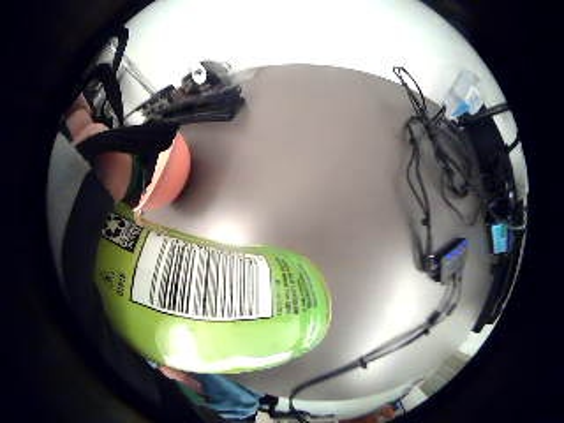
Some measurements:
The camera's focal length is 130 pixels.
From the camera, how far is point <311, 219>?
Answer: 15.8 centimetres
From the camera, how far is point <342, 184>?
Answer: 16.5 centimetres
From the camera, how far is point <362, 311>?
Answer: 12.3 centimetres
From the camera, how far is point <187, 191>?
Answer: 18.0 centimetres
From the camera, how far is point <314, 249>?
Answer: 15.0 centimetres
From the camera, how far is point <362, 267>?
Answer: 13.9 centimetres
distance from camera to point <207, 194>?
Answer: 17.5 centimetres
